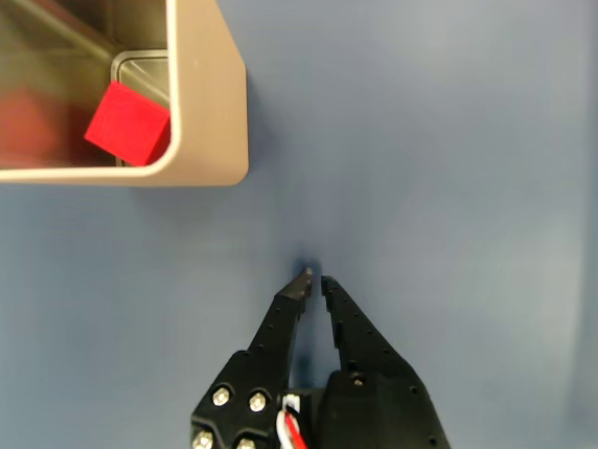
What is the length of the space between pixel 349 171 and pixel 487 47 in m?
0.111

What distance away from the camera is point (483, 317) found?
15.8 centimetres

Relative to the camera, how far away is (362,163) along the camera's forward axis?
0.514ft

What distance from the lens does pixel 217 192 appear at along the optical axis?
0.525 feet

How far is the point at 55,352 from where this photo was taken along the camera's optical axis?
0.169 m

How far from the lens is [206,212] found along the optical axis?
161 millimetres

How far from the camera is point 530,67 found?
150 millimetres

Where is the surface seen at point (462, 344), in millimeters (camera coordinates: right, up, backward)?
(102, -75, -159)

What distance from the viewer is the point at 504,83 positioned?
151 millimetres

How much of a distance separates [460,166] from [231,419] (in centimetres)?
16.9

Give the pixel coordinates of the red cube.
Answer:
(129, 124)

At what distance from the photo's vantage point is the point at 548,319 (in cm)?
15.7

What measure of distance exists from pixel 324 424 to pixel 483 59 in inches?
7.98

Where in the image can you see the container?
(208, 107)

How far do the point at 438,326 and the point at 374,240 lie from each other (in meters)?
0.067

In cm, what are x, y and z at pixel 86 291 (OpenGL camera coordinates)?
(-13.5, -4.3, -16.6)
